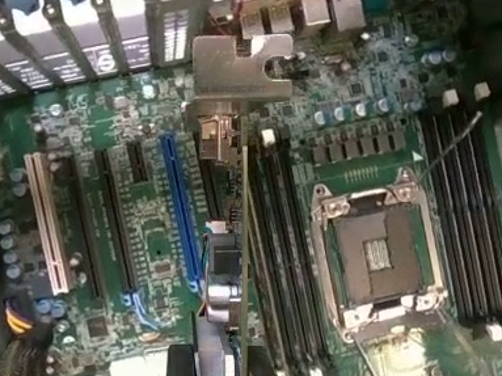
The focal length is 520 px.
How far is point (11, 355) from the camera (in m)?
0.244
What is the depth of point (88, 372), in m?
0.320
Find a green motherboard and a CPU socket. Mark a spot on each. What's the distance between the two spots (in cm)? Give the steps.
Green motherboard: pixel (353, 127), depth ≈ 32.4 cm
CPU socket: pixel (372, 235), depth ≈ 32.3 cm
Offset across the image ≈ 6.9 cm
Depth offset = 32.4 - 32.3 = 0.1 cm
Total distance = √(offset across the image² + depth offset²) = √(6.9² + 0.1²) = 6.9 cm
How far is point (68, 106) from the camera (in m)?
0.321
